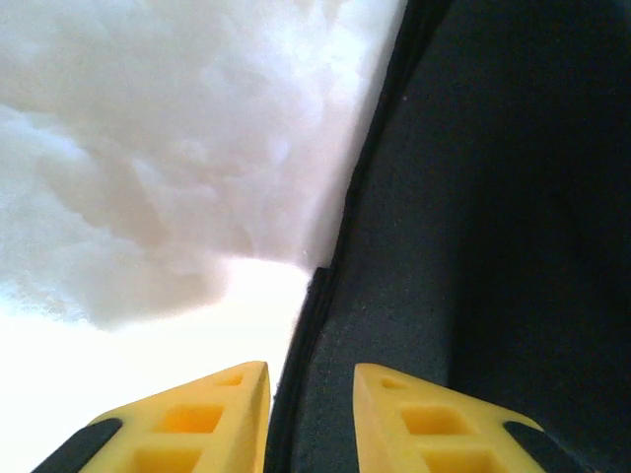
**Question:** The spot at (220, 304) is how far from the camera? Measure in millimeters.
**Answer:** 108

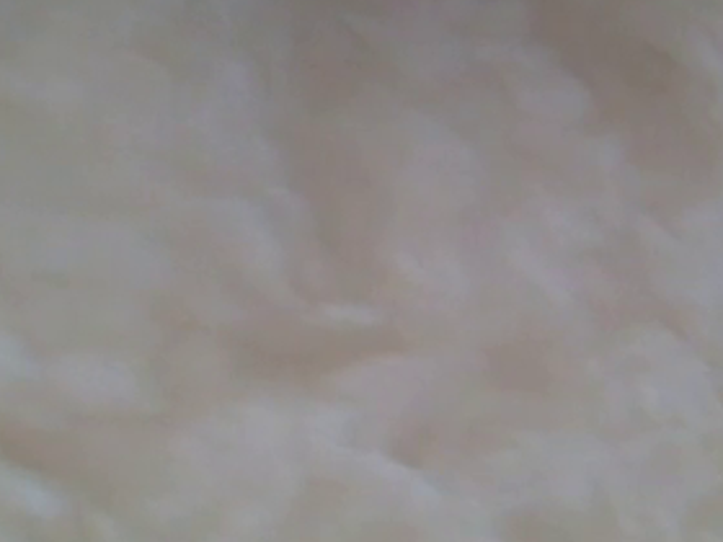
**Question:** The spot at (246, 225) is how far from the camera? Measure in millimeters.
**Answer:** 258

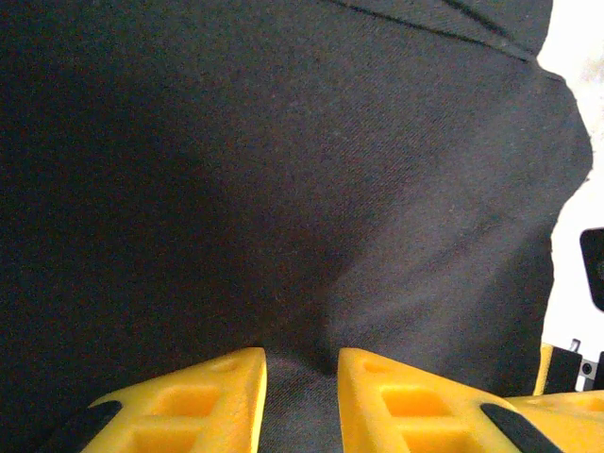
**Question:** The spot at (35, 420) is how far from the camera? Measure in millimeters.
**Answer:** 69

